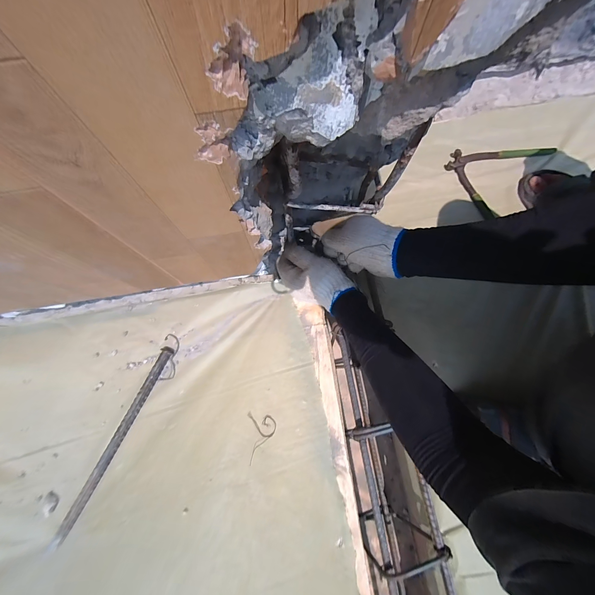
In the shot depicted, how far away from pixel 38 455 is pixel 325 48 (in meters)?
0.688

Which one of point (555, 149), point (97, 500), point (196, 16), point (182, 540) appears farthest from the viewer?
point (555, 149)

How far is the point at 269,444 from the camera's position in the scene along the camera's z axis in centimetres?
43.4

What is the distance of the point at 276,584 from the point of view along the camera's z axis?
377 mm

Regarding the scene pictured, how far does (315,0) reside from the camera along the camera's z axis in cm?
9.6

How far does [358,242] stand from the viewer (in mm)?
358

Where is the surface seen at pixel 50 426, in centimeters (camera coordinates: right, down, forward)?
(-43.4, 22.7, 47.1)

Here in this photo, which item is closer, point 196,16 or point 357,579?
point 196,16

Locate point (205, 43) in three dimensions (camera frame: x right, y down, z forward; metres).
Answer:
(-0.035, -0.098, 0.103)

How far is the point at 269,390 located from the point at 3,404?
0.466m

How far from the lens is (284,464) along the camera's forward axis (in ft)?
1.404

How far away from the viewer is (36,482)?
0.449 metres

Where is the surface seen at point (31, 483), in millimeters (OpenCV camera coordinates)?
(-444, 311, 449)

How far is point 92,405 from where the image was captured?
0.477m

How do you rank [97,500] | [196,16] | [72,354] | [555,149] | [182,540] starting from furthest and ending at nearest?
[555,149]
[72,354]
[97,500]
[182,540]
[196,16]

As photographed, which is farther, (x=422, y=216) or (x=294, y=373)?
(x=422, y=216)

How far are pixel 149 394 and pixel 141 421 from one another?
45 millimetres

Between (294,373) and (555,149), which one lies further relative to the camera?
(555,149)

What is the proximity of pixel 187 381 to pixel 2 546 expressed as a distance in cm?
36.2

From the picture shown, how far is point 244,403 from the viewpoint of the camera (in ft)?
1.481

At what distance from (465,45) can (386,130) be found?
0.064 m

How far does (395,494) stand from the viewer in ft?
2.043

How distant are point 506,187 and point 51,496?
102.7cm
